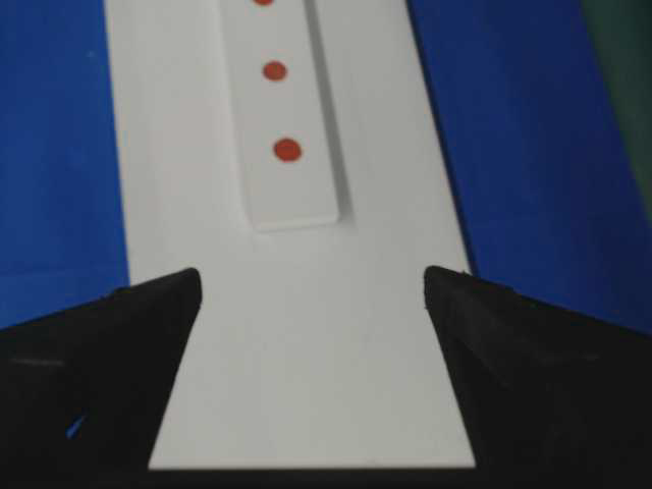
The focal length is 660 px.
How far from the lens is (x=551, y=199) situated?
0.467m

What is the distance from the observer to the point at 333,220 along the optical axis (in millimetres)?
439

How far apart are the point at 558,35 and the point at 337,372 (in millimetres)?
310

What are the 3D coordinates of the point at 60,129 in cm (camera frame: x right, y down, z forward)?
(-17.9, -8.5, 45.2)

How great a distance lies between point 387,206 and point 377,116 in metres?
0.070

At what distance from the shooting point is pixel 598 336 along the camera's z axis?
0.101 meters

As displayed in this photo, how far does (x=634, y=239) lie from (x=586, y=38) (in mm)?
163

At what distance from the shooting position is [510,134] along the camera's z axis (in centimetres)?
48.0

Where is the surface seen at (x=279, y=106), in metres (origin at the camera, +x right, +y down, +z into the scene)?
(-0.029, -0.100, 0.450)

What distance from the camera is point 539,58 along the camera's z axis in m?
0.500

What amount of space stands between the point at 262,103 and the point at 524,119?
7.53 inches

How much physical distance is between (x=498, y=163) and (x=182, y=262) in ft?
0.762

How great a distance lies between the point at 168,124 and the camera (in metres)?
0.466

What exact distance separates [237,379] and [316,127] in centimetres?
17.5

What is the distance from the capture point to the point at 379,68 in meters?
0.494

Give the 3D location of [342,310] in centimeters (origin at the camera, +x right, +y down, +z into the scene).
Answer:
(1.4, 3.7, 43.7)

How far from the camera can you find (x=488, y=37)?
50.4 cm

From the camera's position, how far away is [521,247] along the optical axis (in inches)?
18.00
